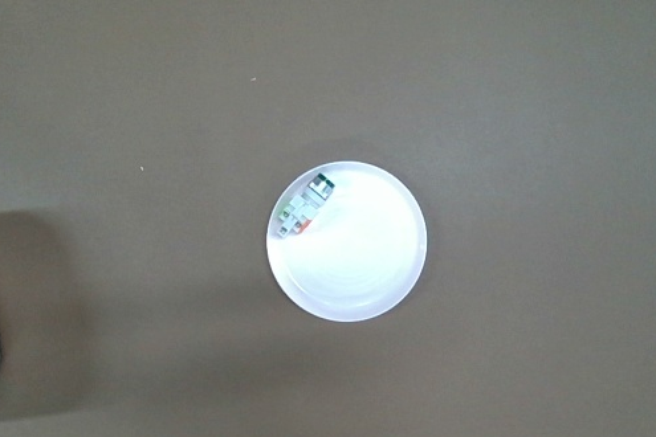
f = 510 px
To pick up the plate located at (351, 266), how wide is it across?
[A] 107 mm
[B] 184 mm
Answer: [B]
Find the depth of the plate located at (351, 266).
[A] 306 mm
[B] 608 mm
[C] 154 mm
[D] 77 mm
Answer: [B]
